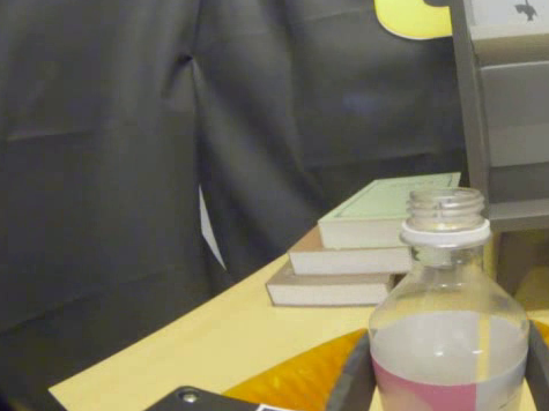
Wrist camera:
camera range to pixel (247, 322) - 20.2 inches
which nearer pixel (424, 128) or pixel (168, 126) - pixel (424, 128)
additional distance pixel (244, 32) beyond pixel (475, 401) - 33.2 inches
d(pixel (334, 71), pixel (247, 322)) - 26.1 inches
